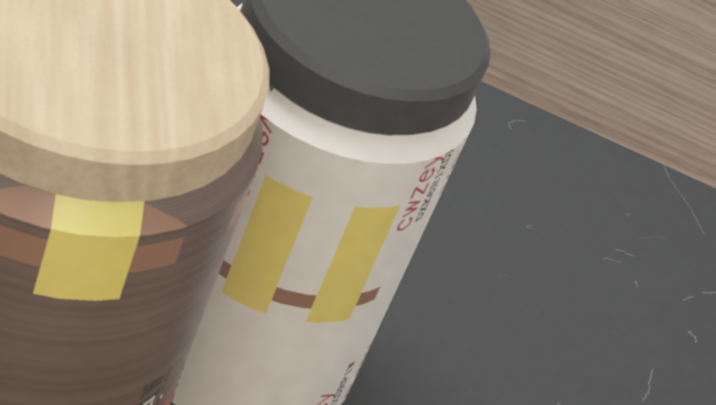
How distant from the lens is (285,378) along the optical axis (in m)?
0.492

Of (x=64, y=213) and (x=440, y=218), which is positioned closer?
(x=64, y=213)

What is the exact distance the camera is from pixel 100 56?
39.8cm

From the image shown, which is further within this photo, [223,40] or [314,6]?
[314,6]

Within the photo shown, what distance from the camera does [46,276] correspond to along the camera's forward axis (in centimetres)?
39.2

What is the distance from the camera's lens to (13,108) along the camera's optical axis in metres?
0.377

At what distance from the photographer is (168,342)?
0.430 meters

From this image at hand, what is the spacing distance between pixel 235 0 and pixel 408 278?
14.4 centimetres

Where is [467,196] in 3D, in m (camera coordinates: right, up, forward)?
(0.038, 0.002, 0.627)

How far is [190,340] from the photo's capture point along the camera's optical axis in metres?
0.447

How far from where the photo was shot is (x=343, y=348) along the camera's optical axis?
1.615 ft

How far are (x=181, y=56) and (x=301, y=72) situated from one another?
35mm

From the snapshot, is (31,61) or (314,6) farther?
(314,6)

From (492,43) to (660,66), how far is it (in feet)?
0.631

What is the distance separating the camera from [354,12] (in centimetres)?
44.8

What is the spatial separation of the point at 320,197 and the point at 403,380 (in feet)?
0.397

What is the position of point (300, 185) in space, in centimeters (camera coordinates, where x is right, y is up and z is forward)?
(-1.4, 0.4, 44.5)

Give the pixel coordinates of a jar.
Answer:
[334,191]
